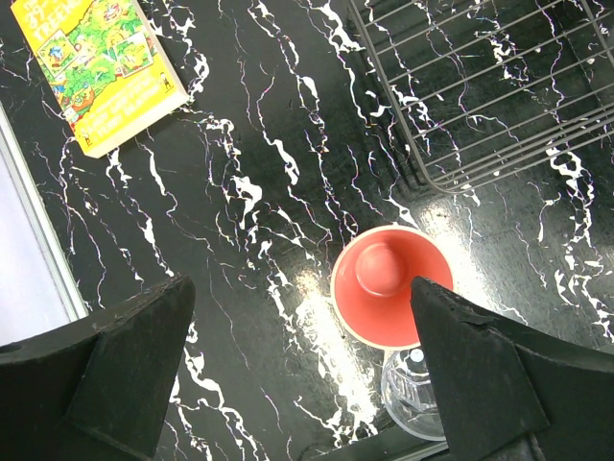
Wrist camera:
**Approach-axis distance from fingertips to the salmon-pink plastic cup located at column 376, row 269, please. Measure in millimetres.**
Roughly 140 millimetres.

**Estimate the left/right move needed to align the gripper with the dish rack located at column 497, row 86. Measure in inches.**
Right: 7.4 inches.

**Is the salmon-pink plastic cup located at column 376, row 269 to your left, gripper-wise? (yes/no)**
No.

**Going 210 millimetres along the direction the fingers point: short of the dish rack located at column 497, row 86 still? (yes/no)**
Yes.

